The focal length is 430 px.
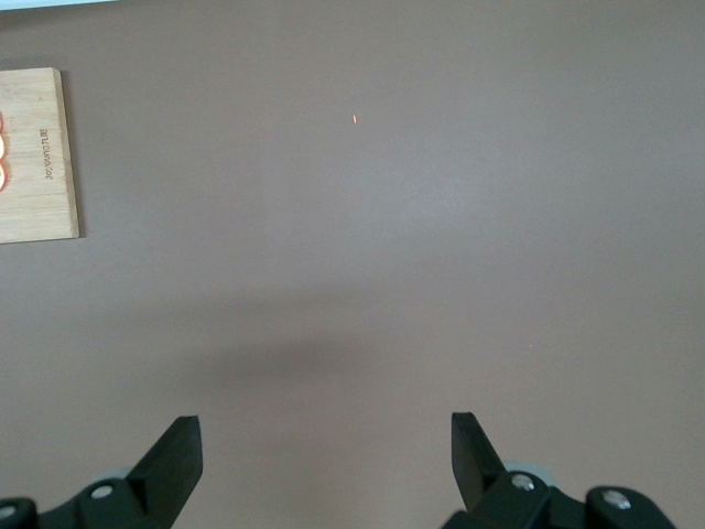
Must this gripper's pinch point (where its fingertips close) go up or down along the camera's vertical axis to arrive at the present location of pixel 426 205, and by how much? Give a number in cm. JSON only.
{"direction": "up", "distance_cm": 14.5}

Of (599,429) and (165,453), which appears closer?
(165,453)

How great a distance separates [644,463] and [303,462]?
0.51 meters

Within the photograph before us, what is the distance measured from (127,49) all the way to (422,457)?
28.43 inches

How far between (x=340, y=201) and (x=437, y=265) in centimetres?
16.4

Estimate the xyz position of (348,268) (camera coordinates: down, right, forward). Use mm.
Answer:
(3, -9, 609)

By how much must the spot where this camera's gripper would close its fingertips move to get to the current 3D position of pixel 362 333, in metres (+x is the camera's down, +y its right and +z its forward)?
(0.037, 0.022, 0.454)

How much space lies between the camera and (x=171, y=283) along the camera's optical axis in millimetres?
616

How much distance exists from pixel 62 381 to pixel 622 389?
83.0cm

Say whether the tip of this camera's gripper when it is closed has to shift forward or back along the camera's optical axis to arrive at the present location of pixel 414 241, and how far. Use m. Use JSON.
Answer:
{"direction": "forward", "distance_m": 0.440}

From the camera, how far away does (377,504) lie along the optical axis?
641 mm

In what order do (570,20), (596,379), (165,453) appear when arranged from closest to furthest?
(165,453) → (570,20) → (596,379)

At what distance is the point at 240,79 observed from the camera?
1.928 ft

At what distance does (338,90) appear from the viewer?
1.923 ft

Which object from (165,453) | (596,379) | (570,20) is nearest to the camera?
(165,453)

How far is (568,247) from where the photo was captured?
0.60 m

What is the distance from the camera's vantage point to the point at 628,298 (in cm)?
60.5

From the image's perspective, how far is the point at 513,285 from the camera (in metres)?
0.61

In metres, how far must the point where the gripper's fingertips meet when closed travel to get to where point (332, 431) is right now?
0.50

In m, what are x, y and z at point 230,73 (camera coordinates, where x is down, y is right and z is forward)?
(-0.267, -0.172, 0.587)

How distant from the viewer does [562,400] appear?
2.034ft

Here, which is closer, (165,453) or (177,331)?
(165,453)

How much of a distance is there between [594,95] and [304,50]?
40.2 cm

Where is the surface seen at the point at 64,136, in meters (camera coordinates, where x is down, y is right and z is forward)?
(-0.183, -0.409, 0.593)

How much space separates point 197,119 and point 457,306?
452mm

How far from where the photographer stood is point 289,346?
24.47 inches
